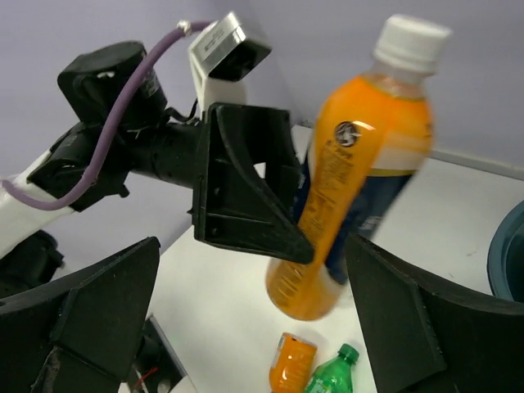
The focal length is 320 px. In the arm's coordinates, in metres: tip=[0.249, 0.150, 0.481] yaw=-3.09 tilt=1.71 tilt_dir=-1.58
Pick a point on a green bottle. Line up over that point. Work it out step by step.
Green bottle: pixel (332, 377)
Going straight down, the gripper lands: below the picture
Gap right in the picture: about -0.070 m
Gap up in the picture: about 0.086 m
Picture right, in the arm's axes = (cos(yaw), sin(yaw)) = (cos(-3.09), sin(-3.09)) = (-0.999, -0.052)
Picture up, in the arm's axes = (-sin(yaw), cos(yaw)) = (0.052, -0.999)
Move = gap right * picture right + gap up * picture up = -0.070 * (-0.999, -0.052) + 0.086 * (0.052, -0.999) = (0.074, -0.082) m
Target = tip + move = (0.249, 0.150) + (0.074, -0.082) = (0.323, 0.068) m
Distance to move = sqrt(0.074^2 + (-0.082)^2) = 0.110 m
Already lined up (within 0.02 m)? 0.110 >= 0.02, so no
